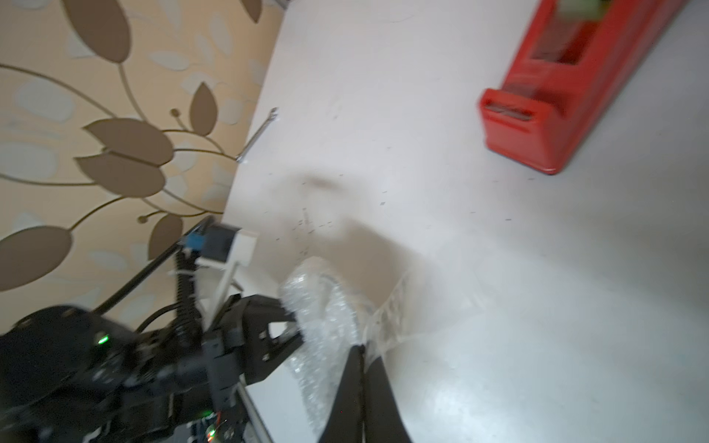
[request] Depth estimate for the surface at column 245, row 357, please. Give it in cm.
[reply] 23.7
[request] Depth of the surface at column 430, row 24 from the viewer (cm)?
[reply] 28.3
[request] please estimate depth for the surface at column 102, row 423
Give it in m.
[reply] 0.202
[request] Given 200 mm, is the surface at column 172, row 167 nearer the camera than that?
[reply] No
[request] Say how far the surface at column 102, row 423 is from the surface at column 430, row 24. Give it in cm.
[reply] 47.1
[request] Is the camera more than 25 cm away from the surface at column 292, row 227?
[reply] Yes
